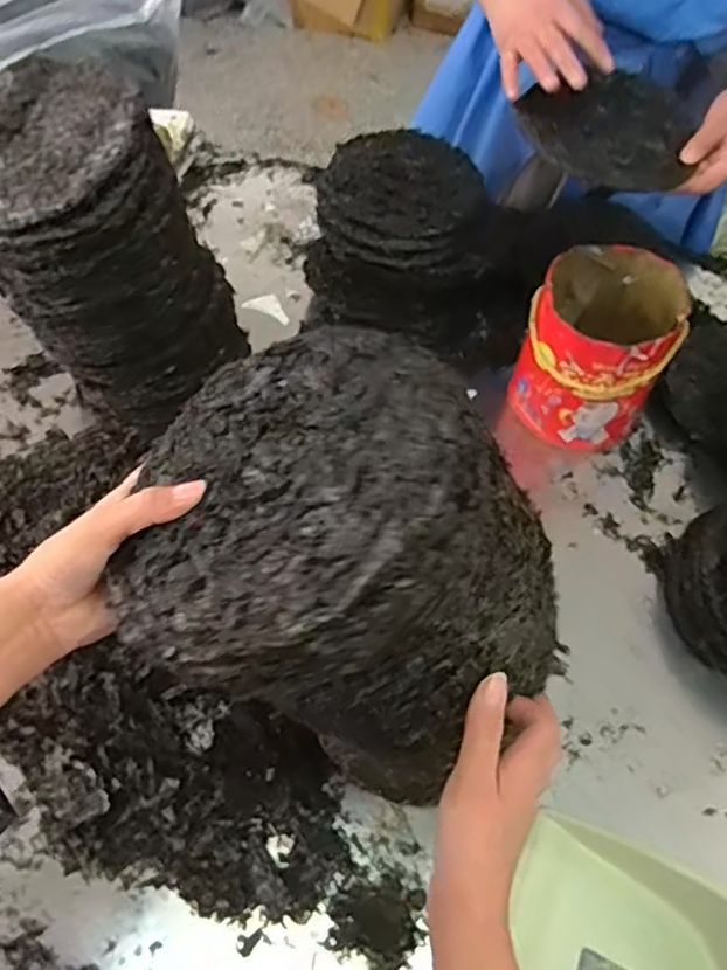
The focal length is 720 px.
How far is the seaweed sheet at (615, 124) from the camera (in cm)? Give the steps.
Opposite edges: (515, 111), (696, 126)
Physical size ≈ 19.6 cm
Size in pixels = √((696 − 515)² + (126 − 111)²) = 182 px
Distance = focal length × physical size / size in pixels = 720 × 19.6 / 182 = 77.5 cm
